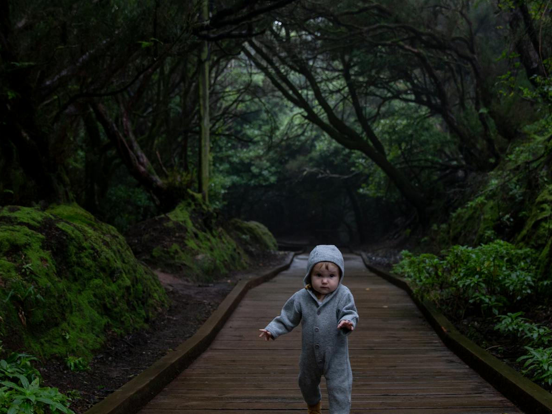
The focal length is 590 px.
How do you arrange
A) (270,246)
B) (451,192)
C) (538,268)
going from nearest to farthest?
(538,268) < (451,192) < (270,246)

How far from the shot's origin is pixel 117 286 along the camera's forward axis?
21.9 ft

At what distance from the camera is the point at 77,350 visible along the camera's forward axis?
203 inches

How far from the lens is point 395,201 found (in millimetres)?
26060

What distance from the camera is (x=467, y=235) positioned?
12.8 metres

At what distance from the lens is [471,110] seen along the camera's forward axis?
1739 cm

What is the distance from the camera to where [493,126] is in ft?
54.7

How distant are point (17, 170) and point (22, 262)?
16.9 feet

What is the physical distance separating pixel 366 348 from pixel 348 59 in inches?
563

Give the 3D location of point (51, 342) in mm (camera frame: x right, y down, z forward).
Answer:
(-1802, 1094, 4930)

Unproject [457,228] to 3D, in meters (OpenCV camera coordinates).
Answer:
(4.43, 0.52, 14.09)

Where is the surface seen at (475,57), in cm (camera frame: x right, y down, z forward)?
(541, -406, 1570)

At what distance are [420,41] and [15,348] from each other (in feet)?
47.3

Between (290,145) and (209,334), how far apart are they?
2585 cm

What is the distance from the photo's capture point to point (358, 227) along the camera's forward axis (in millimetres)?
35715

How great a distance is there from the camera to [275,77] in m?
20.1

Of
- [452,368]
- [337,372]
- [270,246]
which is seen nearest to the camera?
[337,372]

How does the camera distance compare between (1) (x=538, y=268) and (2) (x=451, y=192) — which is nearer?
(1) (x=538, y=268)

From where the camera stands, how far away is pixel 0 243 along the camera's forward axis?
535cm

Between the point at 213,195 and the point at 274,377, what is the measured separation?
1376cm

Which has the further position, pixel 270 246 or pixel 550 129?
pixel 270 246

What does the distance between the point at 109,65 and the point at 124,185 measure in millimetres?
11927

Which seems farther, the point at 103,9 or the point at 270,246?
the point at 270,246
